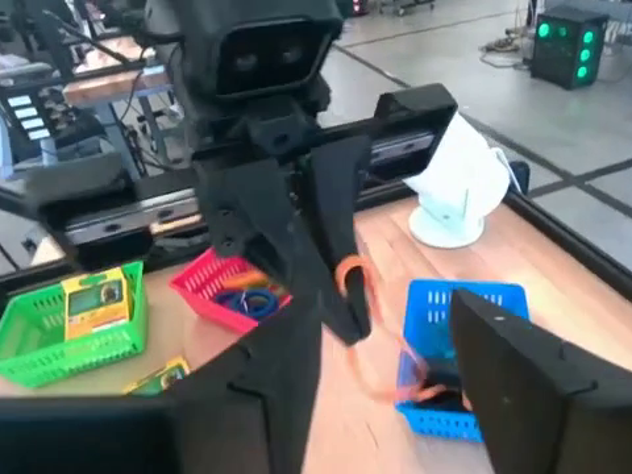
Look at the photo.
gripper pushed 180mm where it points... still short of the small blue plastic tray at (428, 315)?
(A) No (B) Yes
B
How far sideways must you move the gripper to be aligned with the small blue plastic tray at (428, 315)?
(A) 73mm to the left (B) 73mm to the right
B
